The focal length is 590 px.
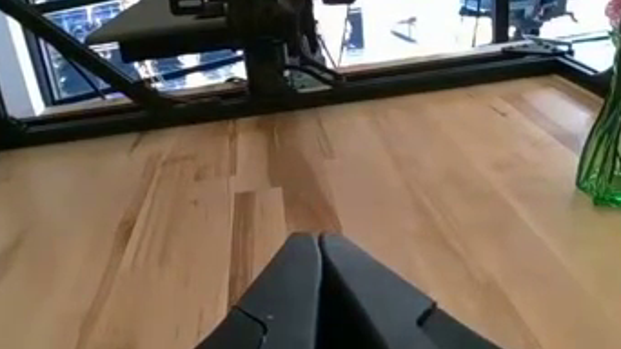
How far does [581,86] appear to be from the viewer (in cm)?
71.2

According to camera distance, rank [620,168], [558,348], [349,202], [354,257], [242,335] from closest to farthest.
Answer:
[242,335], [354,257], [558,348], [620,168], [349,202]

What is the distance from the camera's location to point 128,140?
2.351 ft

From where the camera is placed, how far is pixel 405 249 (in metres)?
0.436

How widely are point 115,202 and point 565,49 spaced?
597 mm

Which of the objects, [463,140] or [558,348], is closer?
[558,348]

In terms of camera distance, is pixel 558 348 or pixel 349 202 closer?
pixel 558 348

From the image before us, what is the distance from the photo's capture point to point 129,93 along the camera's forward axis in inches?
28.83

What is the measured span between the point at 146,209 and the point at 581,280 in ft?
1.174

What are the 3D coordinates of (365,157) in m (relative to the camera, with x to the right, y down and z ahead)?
(0.054, -0.017, 0.593)

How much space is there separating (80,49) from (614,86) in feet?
1.901

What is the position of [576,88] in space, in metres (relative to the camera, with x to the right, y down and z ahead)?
(0.309, -0.101, 0.709)

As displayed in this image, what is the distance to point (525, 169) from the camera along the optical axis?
0.531 m

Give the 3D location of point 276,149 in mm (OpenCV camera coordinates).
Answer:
(-38, -27, 638)

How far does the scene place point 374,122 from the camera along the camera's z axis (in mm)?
683

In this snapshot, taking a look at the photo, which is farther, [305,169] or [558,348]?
[305,169]

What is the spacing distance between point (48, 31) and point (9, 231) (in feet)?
0.946

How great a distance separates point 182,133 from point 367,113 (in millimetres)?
228

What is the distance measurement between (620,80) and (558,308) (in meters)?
0.182

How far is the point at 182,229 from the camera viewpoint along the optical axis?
0.497 metres

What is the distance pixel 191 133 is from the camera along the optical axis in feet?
2.358

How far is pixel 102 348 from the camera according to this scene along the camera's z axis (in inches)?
14.43

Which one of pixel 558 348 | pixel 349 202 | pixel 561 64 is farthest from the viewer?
pixel 561 64
